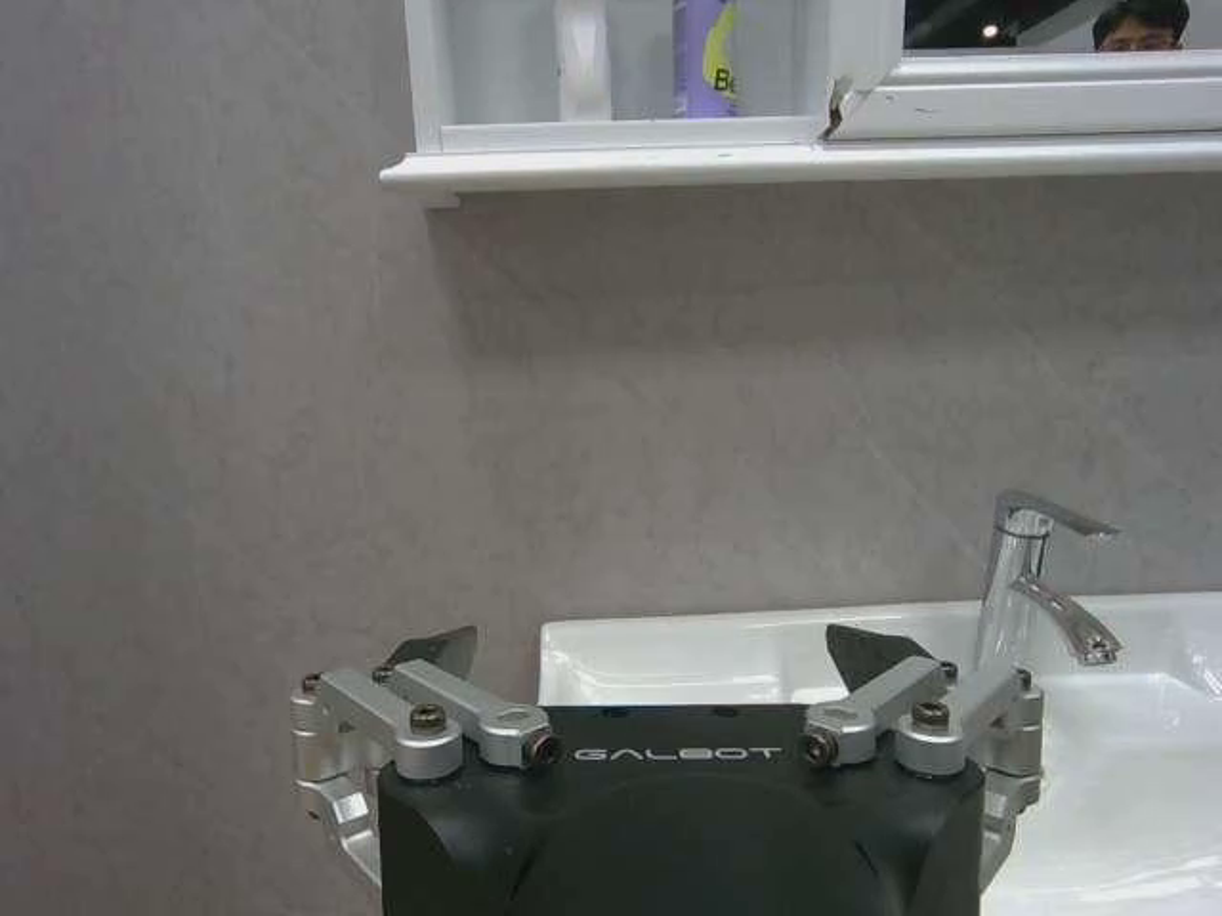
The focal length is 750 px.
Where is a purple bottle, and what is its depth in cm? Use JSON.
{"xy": [707, 84], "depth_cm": 52.4}
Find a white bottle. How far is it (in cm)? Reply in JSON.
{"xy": [583, 56], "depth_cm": 51.1}
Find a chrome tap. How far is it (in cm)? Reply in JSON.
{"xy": [1024, 520], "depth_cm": 58.8}
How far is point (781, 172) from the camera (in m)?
0.50
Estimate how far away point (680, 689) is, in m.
0.65
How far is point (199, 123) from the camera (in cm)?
59.4
